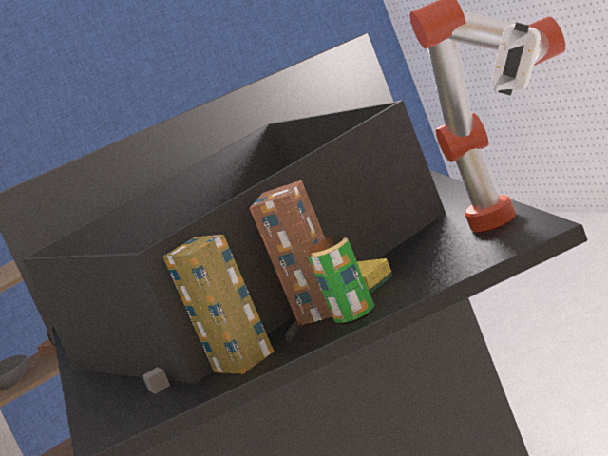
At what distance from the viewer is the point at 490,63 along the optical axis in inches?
196.59

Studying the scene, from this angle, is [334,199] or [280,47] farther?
[280,47]

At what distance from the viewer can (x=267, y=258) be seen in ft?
6.598

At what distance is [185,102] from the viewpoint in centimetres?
489.7

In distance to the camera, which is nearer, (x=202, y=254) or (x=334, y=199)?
(x=202, y=254)

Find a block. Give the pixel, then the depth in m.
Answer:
[156,380], 1.944 m

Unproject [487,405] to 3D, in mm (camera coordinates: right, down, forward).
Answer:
(416, 401, 2843)

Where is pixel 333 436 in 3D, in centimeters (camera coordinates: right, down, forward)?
(6.6, 46.0, 276.8)

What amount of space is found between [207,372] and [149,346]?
0.110 m

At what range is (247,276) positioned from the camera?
1.986 metres

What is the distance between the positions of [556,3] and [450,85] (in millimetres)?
2749

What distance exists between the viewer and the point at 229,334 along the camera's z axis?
186.2cm

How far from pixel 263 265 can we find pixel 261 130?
55.5 cm

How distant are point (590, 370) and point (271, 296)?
1864 millimetres

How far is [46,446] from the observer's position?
4.631 metres

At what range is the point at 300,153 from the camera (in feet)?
8.127

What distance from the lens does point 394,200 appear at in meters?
2.182

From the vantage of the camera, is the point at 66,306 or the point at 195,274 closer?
the point at 195,274
